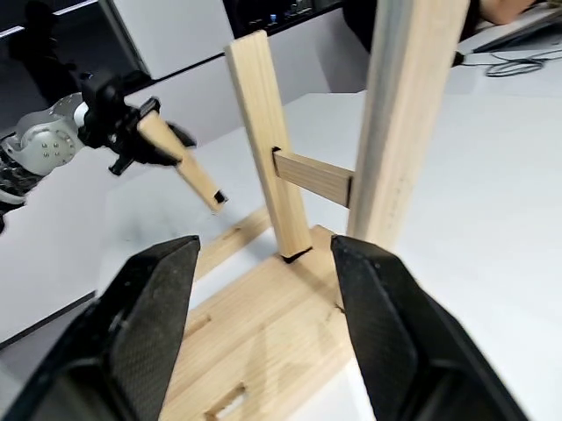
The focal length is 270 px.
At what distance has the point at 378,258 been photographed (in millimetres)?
75

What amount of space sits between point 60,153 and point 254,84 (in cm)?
27.3

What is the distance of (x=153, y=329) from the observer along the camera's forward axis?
0.066 metres

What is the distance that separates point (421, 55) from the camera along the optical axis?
103 mm

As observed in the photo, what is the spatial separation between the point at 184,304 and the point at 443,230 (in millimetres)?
303

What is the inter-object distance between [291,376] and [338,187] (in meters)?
0.146

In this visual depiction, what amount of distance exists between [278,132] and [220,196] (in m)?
0.137

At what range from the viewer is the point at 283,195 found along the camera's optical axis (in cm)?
25.9

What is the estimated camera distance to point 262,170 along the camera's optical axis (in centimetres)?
25.1

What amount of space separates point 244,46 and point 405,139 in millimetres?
163

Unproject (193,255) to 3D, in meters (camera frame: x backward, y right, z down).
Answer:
(-0.098, -0.030, 0.011)

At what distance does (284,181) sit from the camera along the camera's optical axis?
25.5 centimetres

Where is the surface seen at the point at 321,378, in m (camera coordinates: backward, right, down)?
(-0.210, 0.037, 0.120)

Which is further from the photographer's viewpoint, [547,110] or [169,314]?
[547,110]

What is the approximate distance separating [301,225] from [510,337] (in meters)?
0.189

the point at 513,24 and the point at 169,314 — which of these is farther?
the point at 513,24

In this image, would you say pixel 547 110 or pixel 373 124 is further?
pixel 547 110

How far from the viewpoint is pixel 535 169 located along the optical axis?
0.323 m

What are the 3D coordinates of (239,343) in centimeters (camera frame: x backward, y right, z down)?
(-23.9, -3.2, 10.5)

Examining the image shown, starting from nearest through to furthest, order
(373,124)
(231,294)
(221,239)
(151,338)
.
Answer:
(151,338), (373,124), (231,294), (221,239)

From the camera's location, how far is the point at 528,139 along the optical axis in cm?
37.4

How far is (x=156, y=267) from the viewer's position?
0.231ft

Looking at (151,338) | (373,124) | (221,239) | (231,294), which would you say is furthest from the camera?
(221,239)
